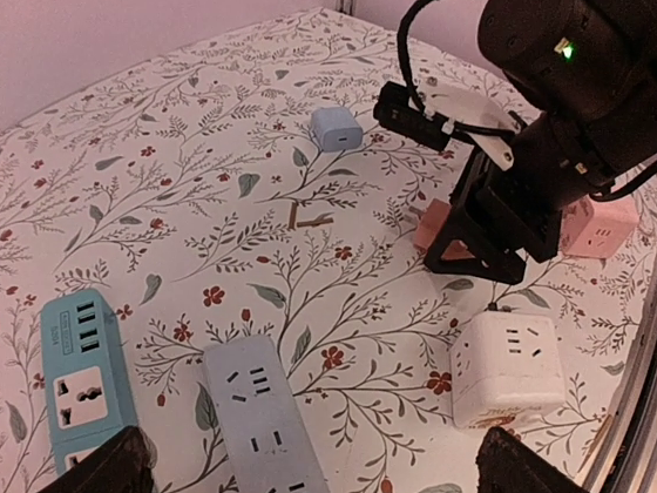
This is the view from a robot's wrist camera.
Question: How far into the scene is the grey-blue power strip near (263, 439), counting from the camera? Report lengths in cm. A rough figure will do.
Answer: 19 cm

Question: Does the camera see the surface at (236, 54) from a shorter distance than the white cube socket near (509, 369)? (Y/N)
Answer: N

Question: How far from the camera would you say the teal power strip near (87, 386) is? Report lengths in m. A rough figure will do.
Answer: 0.20 m

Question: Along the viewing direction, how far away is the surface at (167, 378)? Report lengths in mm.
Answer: 236 mm

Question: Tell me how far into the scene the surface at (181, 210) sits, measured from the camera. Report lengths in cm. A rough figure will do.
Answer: 33 cm

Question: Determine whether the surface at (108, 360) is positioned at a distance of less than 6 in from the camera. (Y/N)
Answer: N

